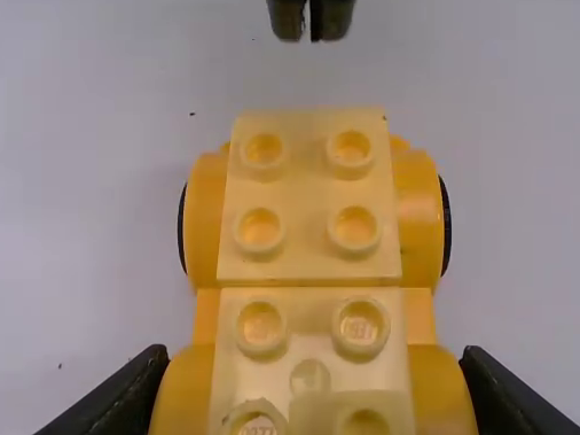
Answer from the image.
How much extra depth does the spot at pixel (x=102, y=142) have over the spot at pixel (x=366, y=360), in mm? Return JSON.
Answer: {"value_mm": 74}
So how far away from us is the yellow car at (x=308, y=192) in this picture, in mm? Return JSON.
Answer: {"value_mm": 84}
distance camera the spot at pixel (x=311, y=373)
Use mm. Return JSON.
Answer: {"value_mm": 72}
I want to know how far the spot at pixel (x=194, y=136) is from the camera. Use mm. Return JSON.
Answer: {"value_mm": 145}
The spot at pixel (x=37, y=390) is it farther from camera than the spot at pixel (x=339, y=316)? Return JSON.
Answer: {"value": true}
